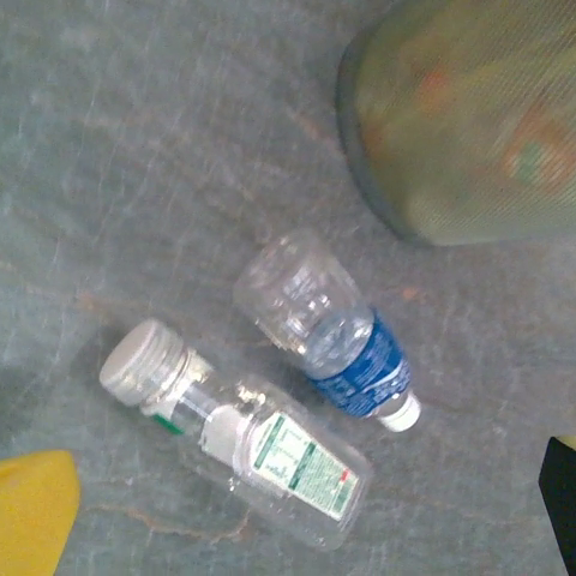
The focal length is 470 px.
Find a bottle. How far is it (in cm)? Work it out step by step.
Position in the image: (252, 441)
Endpoints: (206, 477), (269, 383)
Apparent size = √((269 - 206)² + (477 - 383)²) = 113 px
Physical size ≈ 5.8 cm
Distance from the camera = focal length · physical size / apparent size = 470 · 5.8 / 113 = 24.1 cm
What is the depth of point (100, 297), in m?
0.250
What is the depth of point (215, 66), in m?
0.309
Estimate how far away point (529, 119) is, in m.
0.271
